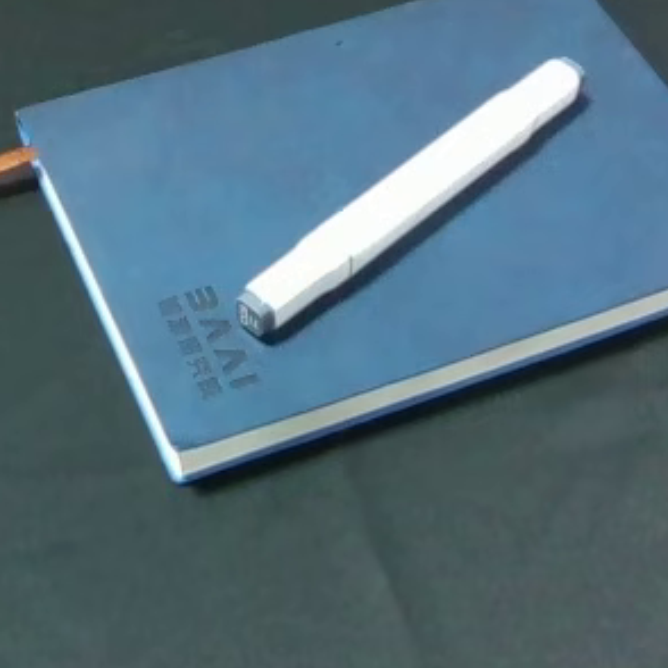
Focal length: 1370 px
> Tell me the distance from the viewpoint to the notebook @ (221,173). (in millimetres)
Roughly 445 millimetres.
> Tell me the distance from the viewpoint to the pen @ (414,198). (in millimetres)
Roughly 423 millimetres.
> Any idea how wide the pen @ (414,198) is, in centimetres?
Roughly 1.8 centimetres.
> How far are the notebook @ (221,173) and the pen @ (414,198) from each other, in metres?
Roughly 0.064 metres.
